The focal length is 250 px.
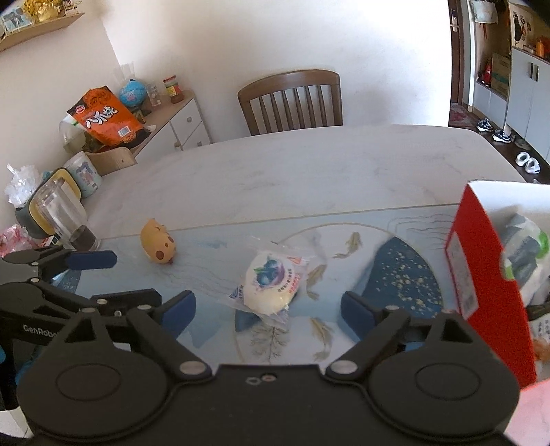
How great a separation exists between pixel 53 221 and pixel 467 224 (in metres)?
0.621

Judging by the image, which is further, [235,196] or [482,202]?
[235,196]

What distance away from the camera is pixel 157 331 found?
7.1cm

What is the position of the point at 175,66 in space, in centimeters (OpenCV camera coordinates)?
(-43.6, -77.9, 93.8)

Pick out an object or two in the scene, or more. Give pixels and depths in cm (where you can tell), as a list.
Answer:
- wooden chair (299, 79): 91.8 cm
- yellow plush toy (158, 245): 33.9 cm
- red box (481, 268): 17.8 cm
- sideboard (172, 120): 87.1 cm
- clear glass (65, 220)
- blue fish-print mat (395, 274): 26.8 cm

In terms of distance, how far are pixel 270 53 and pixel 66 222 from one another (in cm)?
98.4

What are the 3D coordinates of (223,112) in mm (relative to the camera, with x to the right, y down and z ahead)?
(-224, -588, 1121)

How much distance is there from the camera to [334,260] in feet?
0.993

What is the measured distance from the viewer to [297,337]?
0.812 ft

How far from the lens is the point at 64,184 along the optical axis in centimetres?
44.4

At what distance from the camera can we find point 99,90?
1.616 feet

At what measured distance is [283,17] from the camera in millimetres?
757

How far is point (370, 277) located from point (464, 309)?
11.8cm

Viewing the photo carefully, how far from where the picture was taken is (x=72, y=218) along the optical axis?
15.03 inches

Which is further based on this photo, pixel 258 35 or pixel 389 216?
pixel 258 35

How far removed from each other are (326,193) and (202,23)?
3.250 ft

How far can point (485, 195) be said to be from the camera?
200 mm

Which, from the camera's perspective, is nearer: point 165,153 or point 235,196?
point 235,196
